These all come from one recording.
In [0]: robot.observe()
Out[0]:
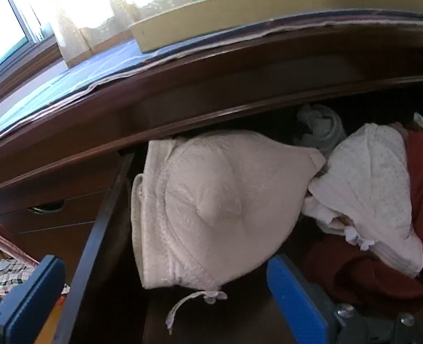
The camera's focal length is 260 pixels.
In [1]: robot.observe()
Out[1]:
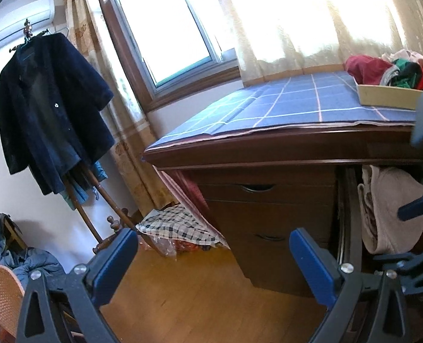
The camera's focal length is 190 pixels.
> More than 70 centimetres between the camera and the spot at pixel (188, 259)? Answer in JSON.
{"estimate": true}
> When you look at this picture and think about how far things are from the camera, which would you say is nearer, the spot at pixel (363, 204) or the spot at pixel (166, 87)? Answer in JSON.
{"estimate": "spot at pixel (363, 204)"}
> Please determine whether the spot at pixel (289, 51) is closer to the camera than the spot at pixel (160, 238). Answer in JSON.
{"estimate": true}
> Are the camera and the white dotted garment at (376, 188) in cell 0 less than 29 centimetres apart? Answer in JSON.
{"estimate": true}
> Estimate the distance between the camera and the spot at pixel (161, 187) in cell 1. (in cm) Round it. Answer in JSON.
{"estimate_cm": 141}
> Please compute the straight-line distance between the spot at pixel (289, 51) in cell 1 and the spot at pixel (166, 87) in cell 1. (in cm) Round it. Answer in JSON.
{"estimate_cm": 81}
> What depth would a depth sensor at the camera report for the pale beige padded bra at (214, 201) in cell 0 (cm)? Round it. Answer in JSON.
{"estimate_cm": 19}
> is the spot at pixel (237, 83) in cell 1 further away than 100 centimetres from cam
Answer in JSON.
{"estimate": false}
